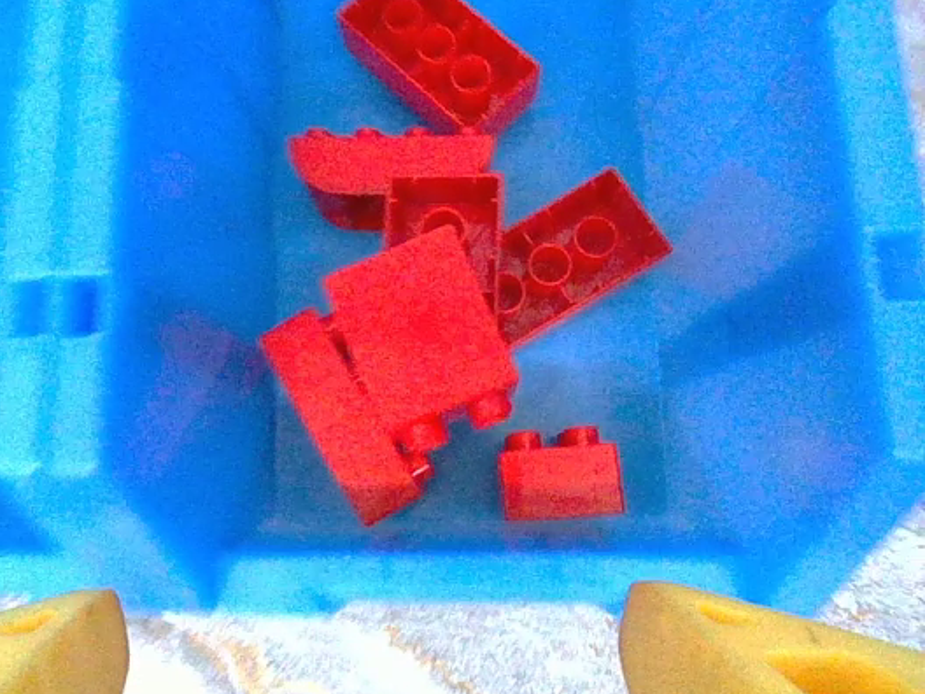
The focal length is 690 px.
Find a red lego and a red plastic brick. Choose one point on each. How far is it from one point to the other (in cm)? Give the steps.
Red lego: pixel (571, 477), depth ~ 18.5 cm
Red plastic brick: pixel (459, 74), depth ~ 22.4 cm
Gap in the image plane ~ 12.8 cm
Depth gap = 22.4 - 18.5 = 3.9 cm
Straight-line distance = sqrt(gap in the image plane**2 + depth gap**2) = sqrt(12.8**2 + 3.9**2) = 13.4 cm
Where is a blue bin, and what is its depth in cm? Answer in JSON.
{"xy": [62, 226], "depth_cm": 13.1}
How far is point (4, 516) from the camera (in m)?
0.240
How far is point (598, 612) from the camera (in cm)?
21.0
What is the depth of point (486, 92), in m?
0.220
